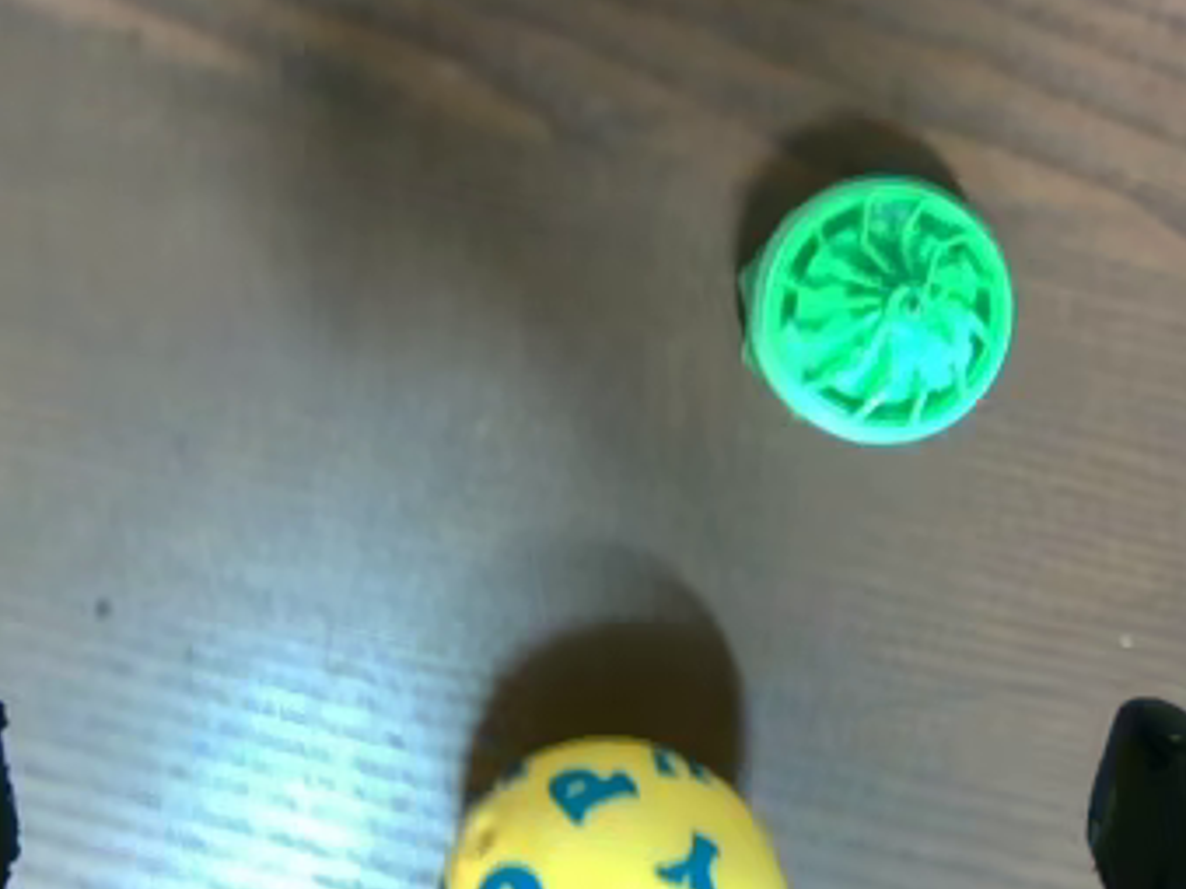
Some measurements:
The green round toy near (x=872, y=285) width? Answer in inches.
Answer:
2.0 inches.
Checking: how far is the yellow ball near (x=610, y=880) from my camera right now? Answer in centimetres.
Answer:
18.8 centimetres.
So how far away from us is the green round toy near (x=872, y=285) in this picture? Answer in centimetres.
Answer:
22.1 centimetres.
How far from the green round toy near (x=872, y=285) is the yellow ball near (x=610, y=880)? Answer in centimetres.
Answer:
11.8 centimetres.
